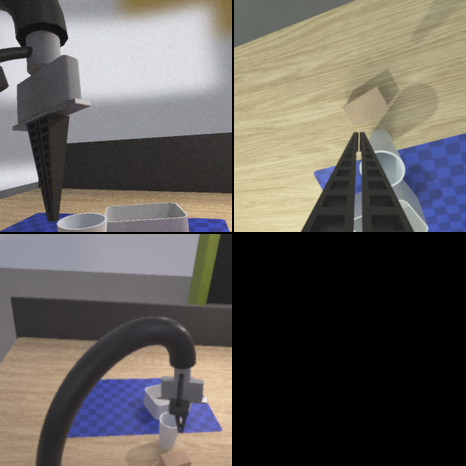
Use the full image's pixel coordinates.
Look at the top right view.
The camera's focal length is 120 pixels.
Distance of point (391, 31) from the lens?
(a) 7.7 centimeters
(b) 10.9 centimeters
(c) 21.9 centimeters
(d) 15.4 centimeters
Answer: c
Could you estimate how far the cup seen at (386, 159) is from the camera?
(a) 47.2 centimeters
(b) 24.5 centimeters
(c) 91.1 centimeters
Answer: b
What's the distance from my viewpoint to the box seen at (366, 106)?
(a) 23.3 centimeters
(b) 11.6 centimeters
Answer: a
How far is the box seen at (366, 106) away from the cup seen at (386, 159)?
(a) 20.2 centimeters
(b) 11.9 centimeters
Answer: b
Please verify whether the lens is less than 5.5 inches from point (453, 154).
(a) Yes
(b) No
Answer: b
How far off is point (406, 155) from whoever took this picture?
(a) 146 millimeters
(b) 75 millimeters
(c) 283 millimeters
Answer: c
